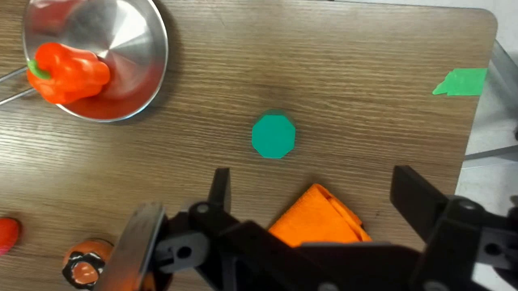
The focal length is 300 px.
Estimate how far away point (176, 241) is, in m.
0.110
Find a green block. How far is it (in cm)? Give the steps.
Position in the image: (273, 137)
Edges: (251, 134), (295, 134)
Size in pixels = 295 - 251 = 44 px
Real size: about 4.0 cm
Distance = focal length * real size / size in pixels = 300 * 4.0 / 44 = 27.3 cm
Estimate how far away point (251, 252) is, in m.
0.084
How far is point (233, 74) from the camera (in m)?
0.284
